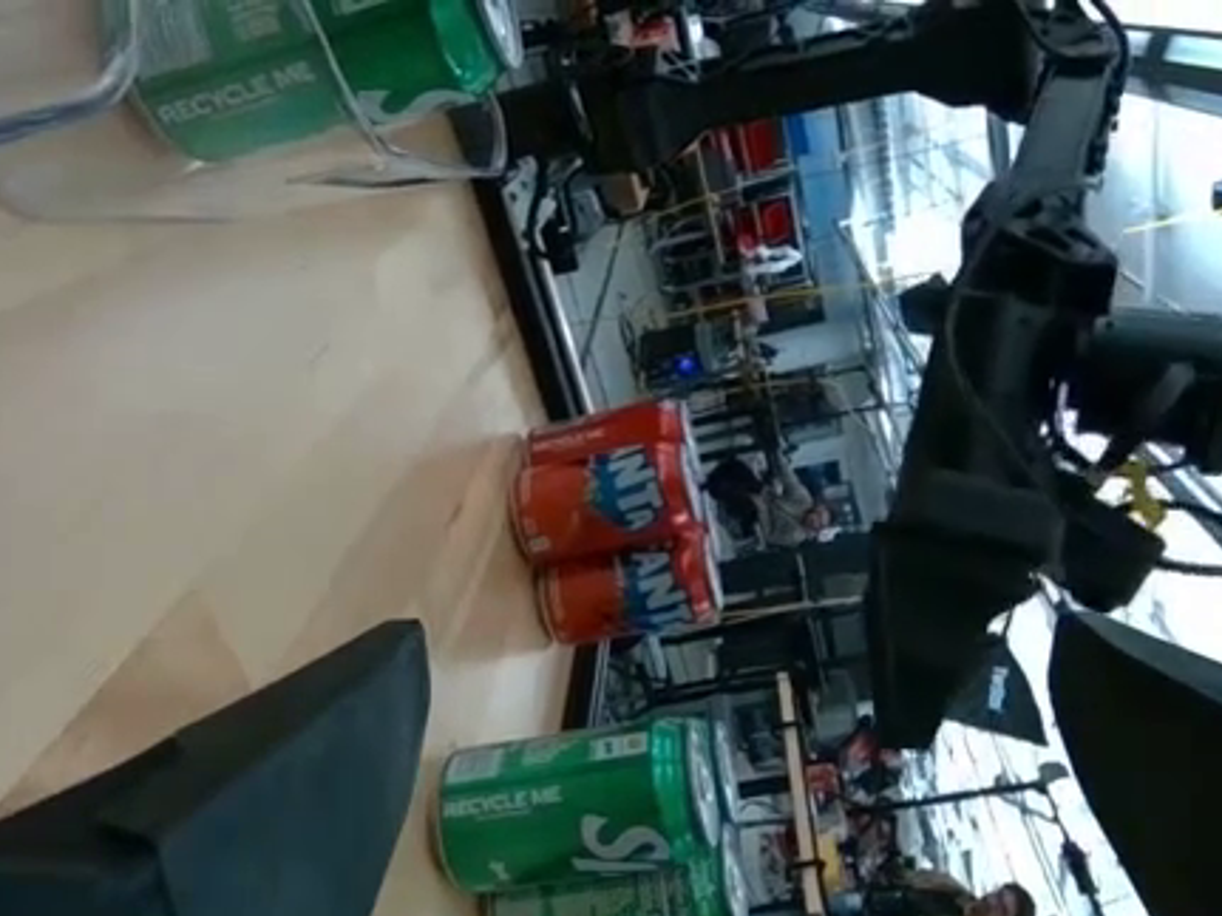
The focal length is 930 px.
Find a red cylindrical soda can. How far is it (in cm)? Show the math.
Pixel: (636, 594)
Edges: (619, 557), (639, 634)
Size in pixels = √((639 - 619)² + (634 - 557)²) = 80 px
Physical size ≈ 6.0 cm
Distance from the camera = focal length · physical size / size in pixels = 930 · 6.0 / 80 = 69.8 cm
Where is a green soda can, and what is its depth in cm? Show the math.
Pixel: (239, 95)
Edges: (137, 80), (494, 80)
Size in pixels = 494 - 137 = 357 px
Physical size ≈ 12.2 cm
Distance from the camera = focal length · physical size / size in pixels = 930 · 12.2 / 357 = 31.8 cm
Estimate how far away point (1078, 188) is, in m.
0.463
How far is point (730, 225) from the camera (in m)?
4.598
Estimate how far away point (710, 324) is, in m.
4.613
